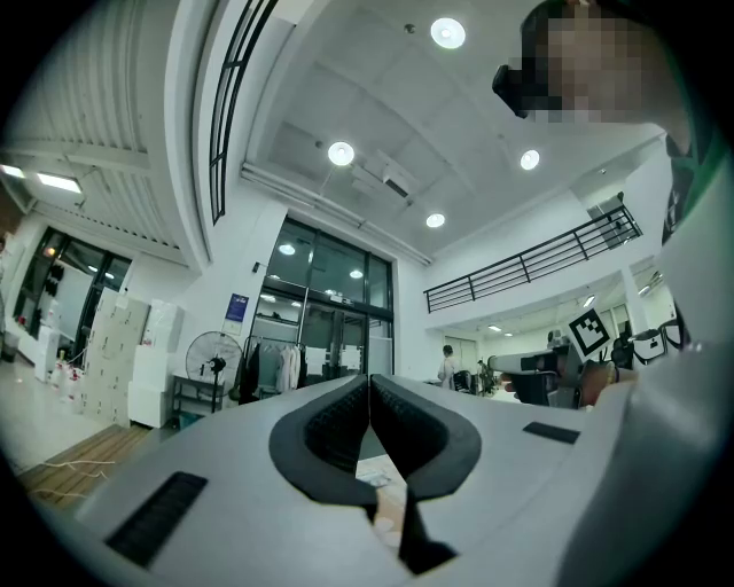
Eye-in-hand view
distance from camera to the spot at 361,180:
3.96 meters
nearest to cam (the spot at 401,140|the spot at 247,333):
the spot at 247,333
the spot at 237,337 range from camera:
2.49 meters
